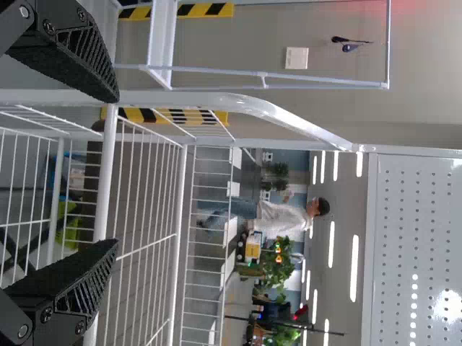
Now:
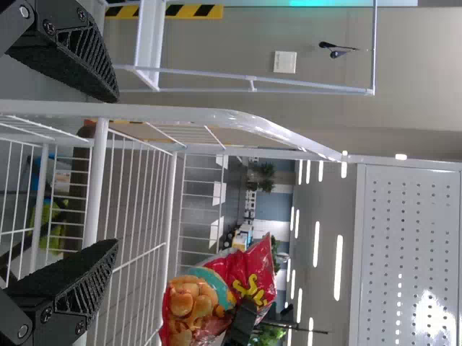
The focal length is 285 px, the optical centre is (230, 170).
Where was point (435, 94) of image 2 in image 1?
[454, 86]
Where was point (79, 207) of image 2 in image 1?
[93, 199]
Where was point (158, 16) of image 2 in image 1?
[170, 16]
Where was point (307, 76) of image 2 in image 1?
[319, 72]
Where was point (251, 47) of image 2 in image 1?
[262, 44]
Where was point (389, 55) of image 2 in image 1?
[404, 48]
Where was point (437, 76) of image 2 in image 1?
[456, 68]
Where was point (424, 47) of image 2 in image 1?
[441, 38]
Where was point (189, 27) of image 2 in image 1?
[200, 26]
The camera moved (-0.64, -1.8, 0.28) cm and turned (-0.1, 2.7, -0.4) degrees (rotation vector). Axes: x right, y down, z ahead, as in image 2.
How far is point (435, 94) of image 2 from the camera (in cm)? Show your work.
In image 1: (454, 86)
Lens distortion: small
Without the rotation = (454, 86) rotated by (0.1, -2.7, 0.4) degrees = (434, 90)
Disparity in y = 90 - 94 = -4 px, too small to triangulate
Depth ≈ 145.7 cm
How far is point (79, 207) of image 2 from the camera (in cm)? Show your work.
In image 1: (93, 199)
Lens distortion: small
Without the rotation = (93, 199) rotated by (0.1, -2.7, 0.4) degrees = (76, 198)
Disparity in y = 198 - 207 = -9 px, too small to triangulate
Depth ≈ 59.2 cm
